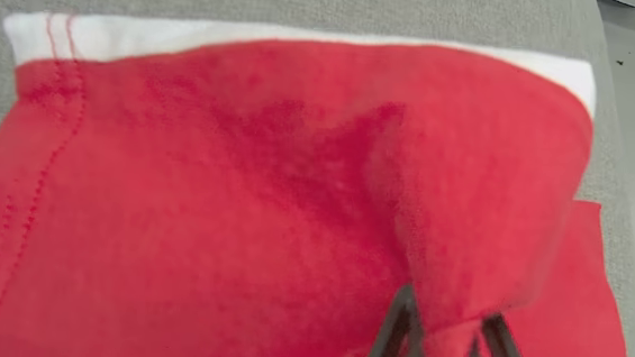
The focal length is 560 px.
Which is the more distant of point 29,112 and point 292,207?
Point 29,112
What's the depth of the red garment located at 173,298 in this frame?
0.165 m
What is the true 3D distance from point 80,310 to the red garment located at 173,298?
0.026 m
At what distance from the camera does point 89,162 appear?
0.182 m
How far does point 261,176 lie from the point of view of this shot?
0.171 m
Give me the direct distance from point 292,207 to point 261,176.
0.013 m
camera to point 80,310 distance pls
0.167 m
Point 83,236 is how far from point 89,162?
0.023 m
